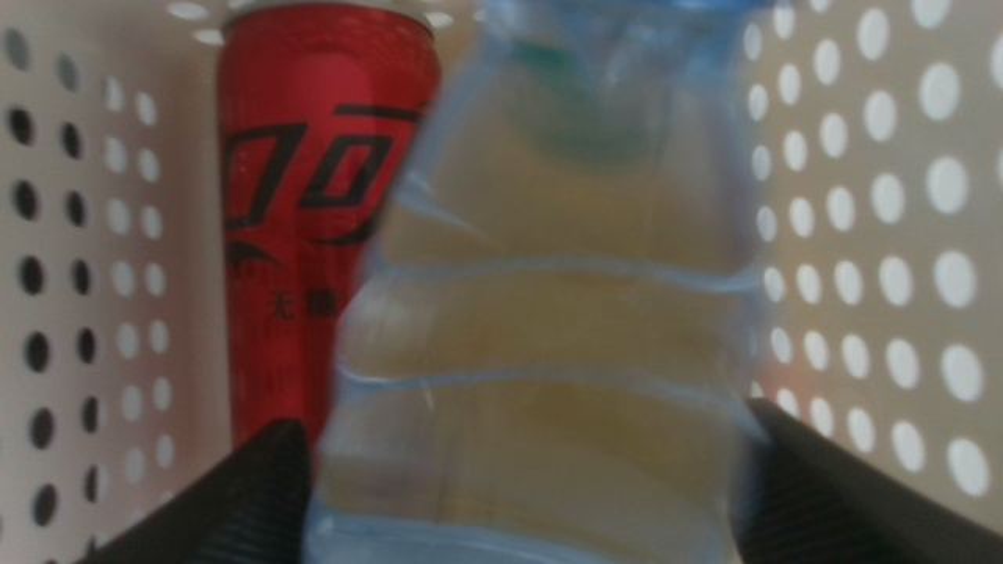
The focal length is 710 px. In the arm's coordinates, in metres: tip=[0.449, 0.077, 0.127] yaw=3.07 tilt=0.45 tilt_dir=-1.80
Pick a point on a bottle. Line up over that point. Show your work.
Bottle: at (533, 361)
Spot straight below the gripper: (505, 428)
Gap right in the image ≈ 0.010 m
Gap up in the image ≈ 0.016 m
Image right, in the arm's axes = (cos(yaw), sin(yaw)) = (cos(3.07), sin(3.07)) = (-0.997, 0.072)
Image up, in the arm's axes = (-sin(yaw), cos(yaw)) = (-0.072, -0.997)
Move = gap right × image right + gap up × image up = 0.010 × (-0.997, 0.072) + 0.016 × (-0.072, -0.997) = (-0.011, -0.015) m
Goal = tip + move = (0.449, 0.077) + (-0.011, -0.015) = (0.438, 0.062) m
Distance to move = √((-0.011)² + (-0.015)²) = 0.019 m
Lined up before moving (within 0.02 m)? 0.019 < 0.02, so yes
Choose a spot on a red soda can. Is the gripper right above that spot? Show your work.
Red soda can: at (314, 204)
Spot straight below the gripper: (505, 428)
Gap right in the image ≈ -0.047 m
Gap up in the image ≈ 0.059 m
Image right, in the arm's axes = (cos(yaw), sin(yaw)) = (cos(3.07), sin(3.07)) = (-0.997, 0.072)
Image up, in the arm's axes = (-sin(yaw), cos(yaw)) = (-0.072, -0.997)
Move = gap right × image right + gap up × image up = -0.047 × (-0.997, 0.072) + 0.059 × (-0.072, -0.997) = (0.043, -0.062) m
Goal = tip + move = (0.449, 0.077) + (0.043, -0.062) = (0.492, 0.015) m
Distance to move = √(0.043² + (-0.062)²) = 0.075 m
Lined up (within 0.02 m)? 0.075 ≥ 0.02, so no
